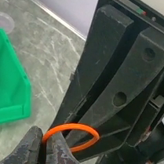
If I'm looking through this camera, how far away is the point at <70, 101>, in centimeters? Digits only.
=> 22.3
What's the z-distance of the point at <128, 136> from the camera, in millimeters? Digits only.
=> 256
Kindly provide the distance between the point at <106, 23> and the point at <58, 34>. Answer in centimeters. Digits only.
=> 65.7
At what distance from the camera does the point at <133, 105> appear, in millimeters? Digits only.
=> 231
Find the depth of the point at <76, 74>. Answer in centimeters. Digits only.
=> 22.4
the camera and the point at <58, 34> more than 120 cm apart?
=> No.
